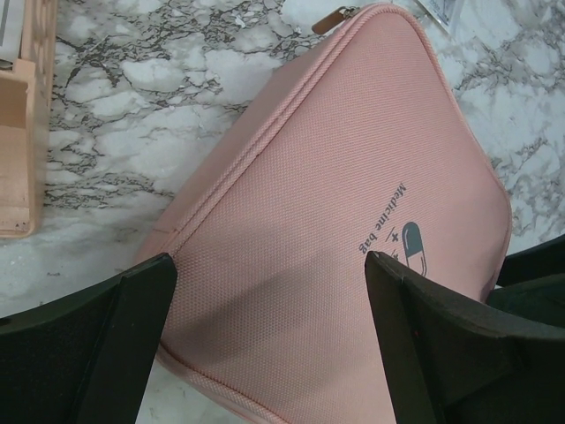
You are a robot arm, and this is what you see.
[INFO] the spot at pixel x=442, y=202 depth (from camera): 0.234 meters
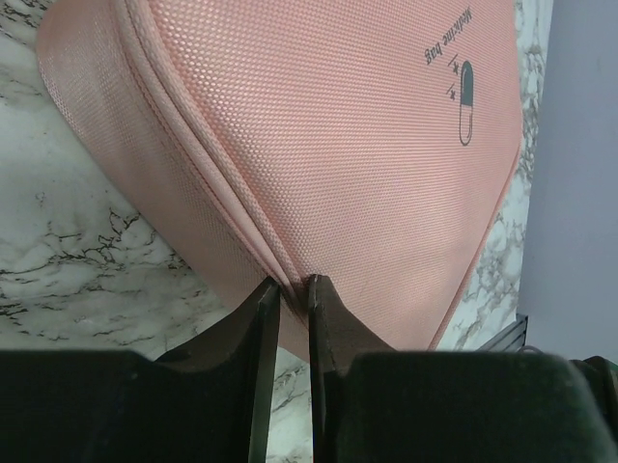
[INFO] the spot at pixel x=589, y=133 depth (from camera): 0.666 meters
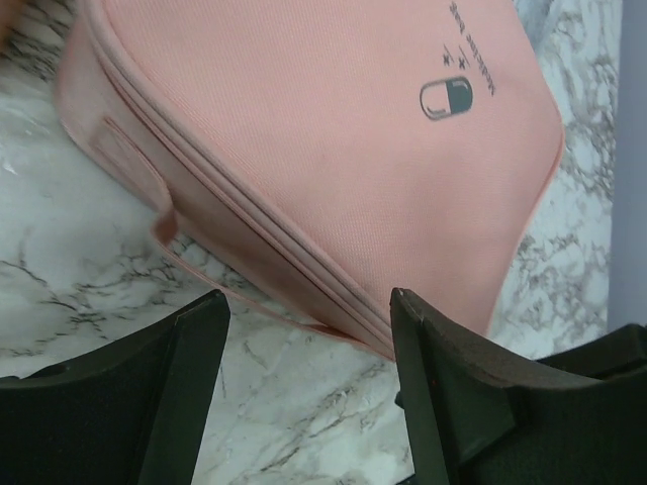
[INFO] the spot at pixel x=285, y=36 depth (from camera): 0.144 meters
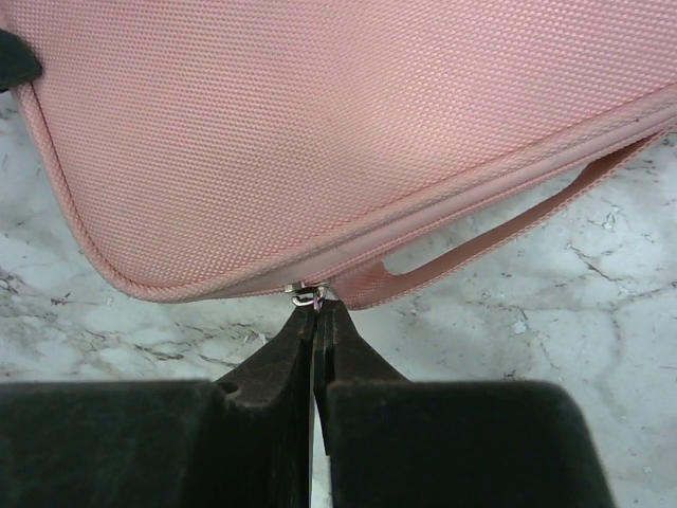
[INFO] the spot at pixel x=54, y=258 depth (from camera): 0.244 meters
